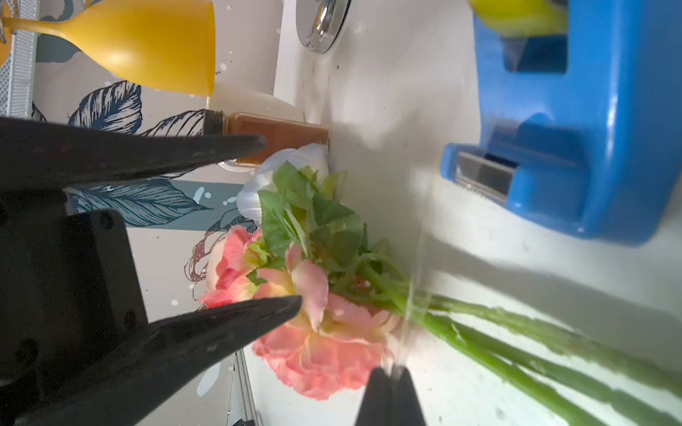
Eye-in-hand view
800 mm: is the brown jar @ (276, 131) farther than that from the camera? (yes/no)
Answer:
no
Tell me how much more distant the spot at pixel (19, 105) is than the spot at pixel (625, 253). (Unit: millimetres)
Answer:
455 mm
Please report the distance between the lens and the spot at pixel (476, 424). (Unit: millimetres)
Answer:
155 mm
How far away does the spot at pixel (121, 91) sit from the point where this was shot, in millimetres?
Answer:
630 mm
